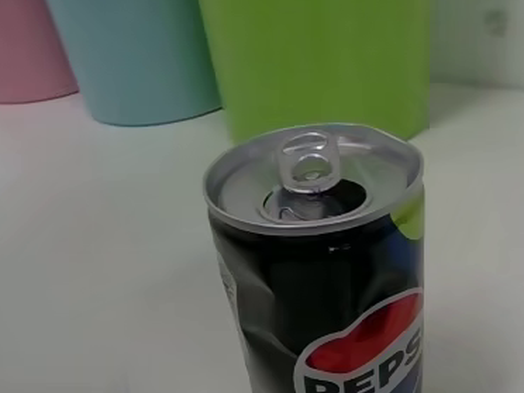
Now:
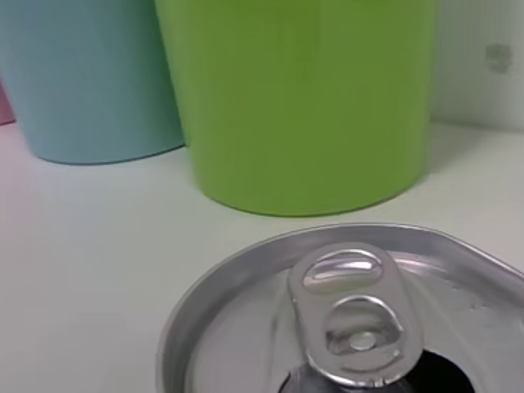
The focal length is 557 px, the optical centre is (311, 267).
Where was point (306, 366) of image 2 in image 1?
[282, 189]
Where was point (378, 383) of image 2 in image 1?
[316, 190]
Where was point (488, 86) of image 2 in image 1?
[486, 48]
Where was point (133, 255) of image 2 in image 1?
[180, 193]
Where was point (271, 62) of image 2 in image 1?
[289, 31]
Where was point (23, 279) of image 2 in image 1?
[94, 212]
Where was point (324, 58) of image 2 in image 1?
[332, 26]
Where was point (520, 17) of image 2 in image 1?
out of view
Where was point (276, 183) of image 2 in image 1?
hidden
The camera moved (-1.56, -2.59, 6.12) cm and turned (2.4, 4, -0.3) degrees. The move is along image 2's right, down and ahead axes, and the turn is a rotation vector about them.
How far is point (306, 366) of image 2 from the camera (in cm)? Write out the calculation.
In image 1: (282, 189)
Lens distortion: small
Corrected for the turn = (282, 189) rotated by (-2.4, -4, 0.3) degrees = (243, 212)
Parallax in y = 212 - 366 = -154 px
Pixels from centre = 212 - 267 = -55 px
Depth = (focal length * move down - pixels from centre * move ahead) / parallax = (557 * (-2.59) - (-55) * 6.12) / (-154) = (-1442.63 - (-336.6)) / (-154) = -1106.03 / (-154) = 7.2 cm
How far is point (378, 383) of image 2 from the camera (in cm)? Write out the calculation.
In image 1: (316, 190)
Lens distortion: small
Corrected for the turn = (316, 190) rotated by (-2.4, -4, 0.3) degrees = (277, 213)
Parallax in y = 213 - 383 = -170 px
Pixels from centre = 213 - 267 = -54 px
Depth = (focal length * move down - pixels from centre * move ahead) / parallax = (557 * (-2.59) - (-54) * 6.12) / (-170) = (-1442.63 - (-330.48)) / (-170) = -1112.15 / (-170) = 6.5 cm
